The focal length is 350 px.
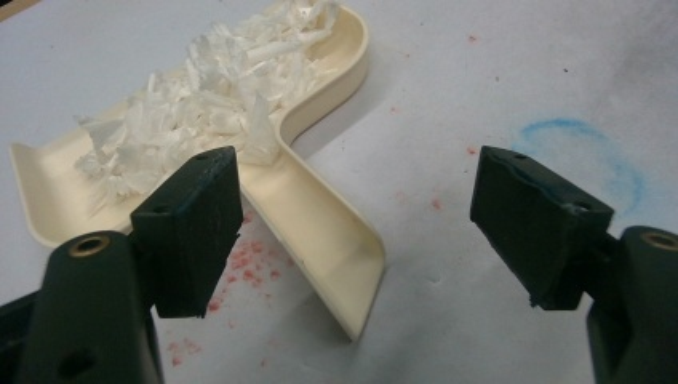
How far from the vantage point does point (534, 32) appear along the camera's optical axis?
0.17 meters

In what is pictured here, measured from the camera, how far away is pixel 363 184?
0.15 metres

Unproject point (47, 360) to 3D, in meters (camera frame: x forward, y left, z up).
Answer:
(0.046, 0.039, -0.022)

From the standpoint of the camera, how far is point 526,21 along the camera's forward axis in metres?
0.18

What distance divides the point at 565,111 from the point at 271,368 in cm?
15.5

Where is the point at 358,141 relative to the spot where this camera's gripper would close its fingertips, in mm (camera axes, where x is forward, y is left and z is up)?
(50, -4, 18)

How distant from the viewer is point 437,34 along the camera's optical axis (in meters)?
0.18

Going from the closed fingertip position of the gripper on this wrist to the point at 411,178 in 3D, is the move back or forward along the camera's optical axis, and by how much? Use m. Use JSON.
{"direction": "forward", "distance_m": 0.035}

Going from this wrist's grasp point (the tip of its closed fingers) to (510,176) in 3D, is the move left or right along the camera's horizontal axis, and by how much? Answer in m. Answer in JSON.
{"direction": "right", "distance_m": 0.037}

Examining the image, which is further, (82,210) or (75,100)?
(75,100)

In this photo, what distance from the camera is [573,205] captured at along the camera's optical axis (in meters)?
0.07

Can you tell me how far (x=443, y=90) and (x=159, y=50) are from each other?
0.600ft

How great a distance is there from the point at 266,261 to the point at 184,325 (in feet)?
0.12

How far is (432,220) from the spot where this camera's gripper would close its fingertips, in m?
0.04

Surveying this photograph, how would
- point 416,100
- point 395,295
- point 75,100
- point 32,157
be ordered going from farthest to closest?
point 75,100
point 32,157
point 416,100
point 395,295

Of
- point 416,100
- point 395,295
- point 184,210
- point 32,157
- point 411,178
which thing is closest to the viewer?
point 184,210

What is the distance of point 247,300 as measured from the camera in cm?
12.9

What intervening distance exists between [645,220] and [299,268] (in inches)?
4.83

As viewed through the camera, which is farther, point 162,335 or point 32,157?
point 32,157

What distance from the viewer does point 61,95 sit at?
21.9 cm

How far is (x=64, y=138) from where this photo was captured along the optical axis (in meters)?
0.19

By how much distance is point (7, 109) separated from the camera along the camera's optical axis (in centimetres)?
22.1

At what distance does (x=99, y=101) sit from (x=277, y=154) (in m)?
0.13

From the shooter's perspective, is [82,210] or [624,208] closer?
[624,208]

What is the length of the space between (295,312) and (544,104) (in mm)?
135

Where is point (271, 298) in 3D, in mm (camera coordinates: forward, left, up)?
(128, 25, -39)

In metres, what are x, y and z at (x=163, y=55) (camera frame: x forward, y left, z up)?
(0.221, 0.112, 0.088)
